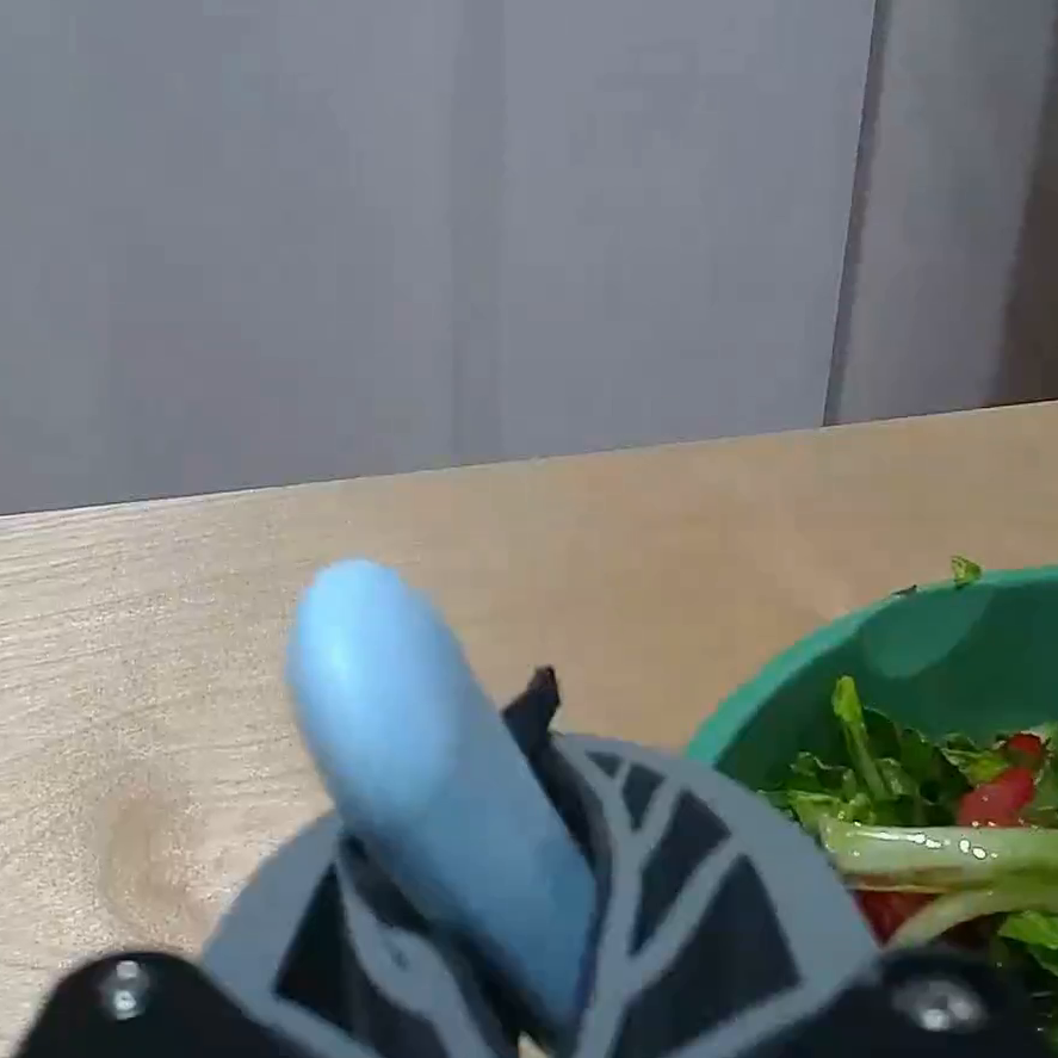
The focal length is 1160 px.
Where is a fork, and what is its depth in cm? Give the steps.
Position in the image: (456, 811)
Endpoints: (362, 849), (525, 749)
Size in the image = sqrt((525 - 362)^2 + (849 - 749)^2) = 191 px
Actual size: about 1.6 cm
Distance = focal length * actual size / size in the image = 1160 * 1.6 / 191 = 9.7 cm
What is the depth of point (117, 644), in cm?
34.1
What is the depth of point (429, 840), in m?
0.093
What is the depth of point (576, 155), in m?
1.422
